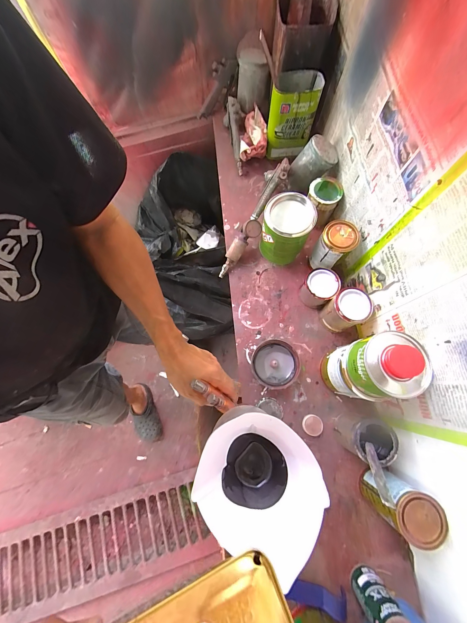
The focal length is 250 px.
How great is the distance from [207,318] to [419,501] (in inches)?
31.42

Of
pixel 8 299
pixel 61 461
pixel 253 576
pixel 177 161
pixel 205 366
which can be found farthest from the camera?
pixel 61 461

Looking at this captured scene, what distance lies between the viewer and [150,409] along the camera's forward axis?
3.659 feet

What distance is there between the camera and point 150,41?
0.609 m

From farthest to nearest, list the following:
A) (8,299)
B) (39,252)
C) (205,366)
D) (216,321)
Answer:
(216,321), (205,366), (39,252), (8,299)

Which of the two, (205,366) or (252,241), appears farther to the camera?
(252,241)

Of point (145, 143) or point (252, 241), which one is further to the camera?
point (145, 143)

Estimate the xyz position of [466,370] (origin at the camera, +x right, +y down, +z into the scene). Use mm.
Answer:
(300, 76, 317)

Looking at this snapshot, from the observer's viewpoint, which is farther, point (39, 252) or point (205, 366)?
point (205, 366)

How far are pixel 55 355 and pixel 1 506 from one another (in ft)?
4.441

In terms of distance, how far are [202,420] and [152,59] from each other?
0.931 meters

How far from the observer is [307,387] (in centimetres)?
54.9

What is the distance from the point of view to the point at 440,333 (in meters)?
0.351

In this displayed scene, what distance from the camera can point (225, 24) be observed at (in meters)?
0.624

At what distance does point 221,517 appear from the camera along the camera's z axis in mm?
238

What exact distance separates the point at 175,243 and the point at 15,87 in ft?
2.793

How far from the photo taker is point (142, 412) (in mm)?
1112

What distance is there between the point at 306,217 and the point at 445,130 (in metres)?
0.234

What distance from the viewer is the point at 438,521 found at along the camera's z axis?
0.370 m

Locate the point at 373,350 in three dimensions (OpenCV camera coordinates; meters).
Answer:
(0.228, 0.064, 0.402)

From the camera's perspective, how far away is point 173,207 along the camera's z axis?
3.241 feet

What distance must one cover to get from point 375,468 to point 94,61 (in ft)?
3.575

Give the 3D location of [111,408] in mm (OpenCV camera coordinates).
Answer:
(-352, 279, 709)
